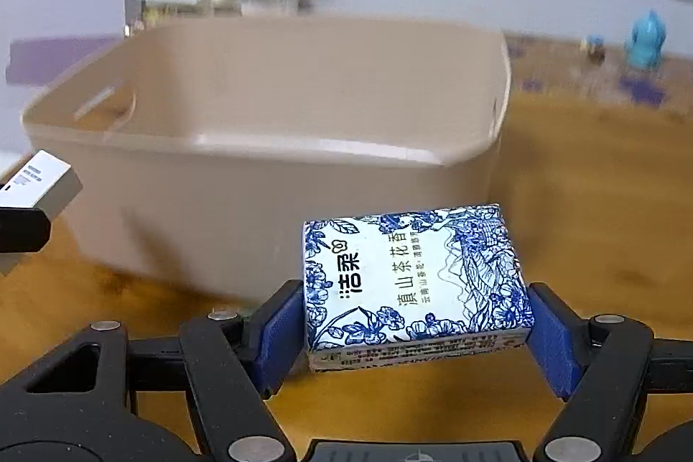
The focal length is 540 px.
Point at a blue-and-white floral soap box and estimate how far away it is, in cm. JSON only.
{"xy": [415, 287], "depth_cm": 13.3}
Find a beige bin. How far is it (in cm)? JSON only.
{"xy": [184, 163], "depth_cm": 23.4}
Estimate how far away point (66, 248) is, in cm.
34.1
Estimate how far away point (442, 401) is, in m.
0.254
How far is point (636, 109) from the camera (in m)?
0.536
